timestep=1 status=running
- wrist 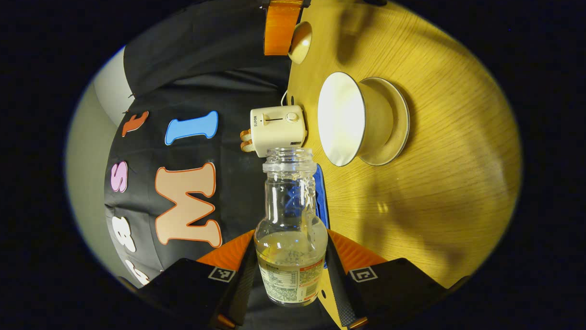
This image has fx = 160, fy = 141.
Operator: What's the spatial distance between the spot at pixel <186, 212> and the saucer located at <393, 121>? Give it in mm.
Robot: 617 mm
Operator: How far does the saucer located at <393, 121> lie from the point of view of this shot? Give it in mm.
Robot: 117 mm
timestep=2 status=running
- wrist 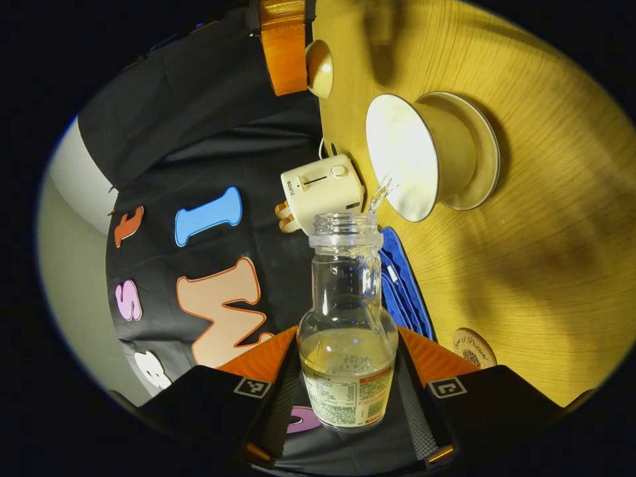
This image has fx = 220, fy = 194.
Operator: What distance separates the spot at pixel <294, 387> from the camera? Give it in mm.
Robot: 90 mm
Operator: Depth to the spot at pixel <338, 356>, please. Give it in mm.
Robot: 91 mm
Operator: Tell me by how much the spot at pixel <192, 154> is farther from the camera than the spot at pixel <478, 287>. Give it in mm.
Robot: 555 mm
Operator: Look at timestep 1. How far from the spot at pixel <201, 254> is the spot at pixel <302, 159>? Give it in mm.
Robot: 579 mm
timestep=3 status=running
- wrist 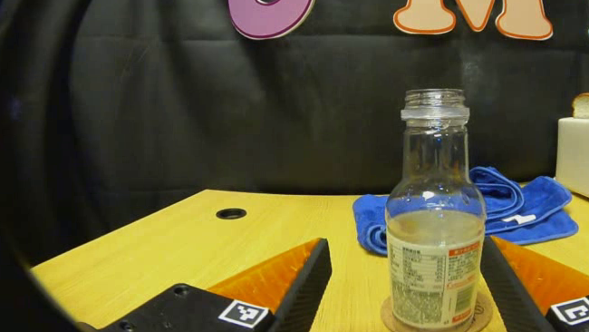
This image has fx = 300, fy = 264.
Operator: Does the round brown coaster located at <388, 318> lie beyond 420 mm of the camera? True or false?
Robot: false
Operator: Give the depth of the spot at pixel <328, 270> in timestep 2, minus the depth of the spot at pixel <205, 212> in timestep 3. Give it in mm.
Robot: -398 mm
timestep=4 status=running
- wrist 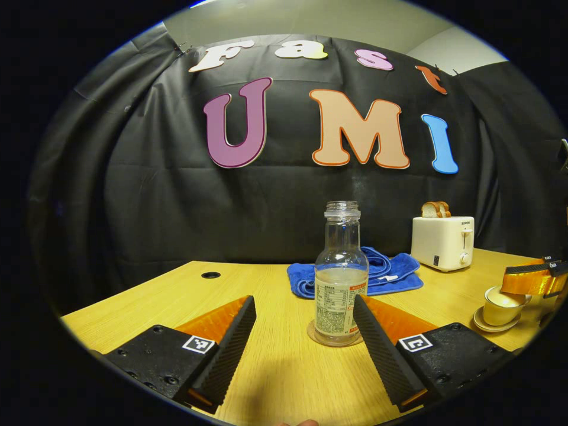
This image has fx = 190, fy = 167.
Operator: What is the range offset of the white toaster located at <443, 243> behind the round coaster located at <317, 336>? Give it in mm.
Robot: 164 mm
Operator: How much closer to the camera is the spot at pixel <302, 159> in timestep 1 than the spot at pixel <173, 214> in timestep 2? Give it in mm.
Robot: 548 mm
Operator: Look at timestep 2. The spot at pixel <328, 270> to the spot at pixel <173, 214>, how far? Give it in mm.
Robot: 786 mm
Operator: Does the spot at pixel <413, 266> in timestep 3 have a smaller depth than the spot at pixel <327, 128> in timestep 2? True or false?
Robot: true
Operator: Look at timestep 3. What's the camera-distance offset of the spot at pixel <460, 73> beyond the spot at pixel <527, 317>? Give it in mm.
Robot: 348 mm
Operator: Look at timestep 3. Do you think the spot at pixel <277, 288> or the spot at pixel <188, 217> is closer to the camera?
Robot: the spot at pixel <277, 288>
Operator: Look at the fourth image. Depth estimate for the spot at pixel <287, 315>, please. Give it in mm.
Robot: 264 mm
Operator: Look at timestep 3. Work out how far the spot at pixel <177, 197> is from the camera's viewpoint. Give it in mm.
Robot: 651 mm
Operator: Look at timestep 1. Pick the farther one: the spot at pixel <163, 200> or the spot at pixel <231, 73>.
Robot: the spot at pixel <231, 73>
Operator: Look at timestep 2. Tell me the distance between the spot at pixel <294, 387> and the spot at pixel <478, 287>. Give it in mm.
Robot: 196 mm
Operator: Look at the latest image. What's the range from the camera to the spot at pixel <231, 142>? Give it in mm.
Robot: 525 mm
